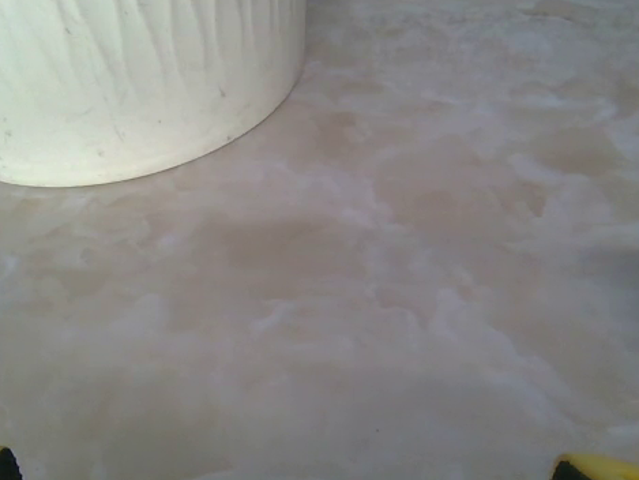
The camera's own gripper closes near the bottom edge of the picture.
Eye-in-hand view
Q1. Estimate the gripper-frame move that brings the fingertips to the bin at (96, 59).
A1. 7.1 centimeters left, 5.9 centimeters up and 15.0 centimeters forward

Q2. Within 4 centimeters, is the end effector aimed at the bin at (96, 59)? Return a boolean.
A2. False

